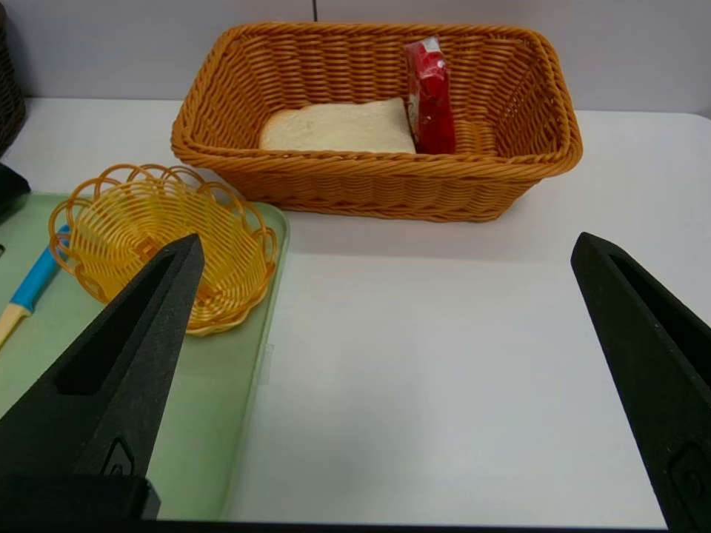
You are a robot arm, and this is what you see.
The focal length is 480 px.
Measured from the camera, the red drink carton at x=430, y=95 is 37 cm away.
The image puts the bread slice at x=341, y=127 at a depth of 43 cm.
The spot at x=37, y=118 lies at roughly 51 cm from the camera.
Checking the spot at x=301, y=195 against the spot at x=254, y=280, the one with less depth is the spot at x=254, y=280.
From the viewpoint of this photo, the spot at x=234, y=102 is 43 cm away.
Along the camera's viewing axis, the spot at x=709, y=157 is 46 cm out.
The spot at x=128, y=279 sits 35 cm from the camera.
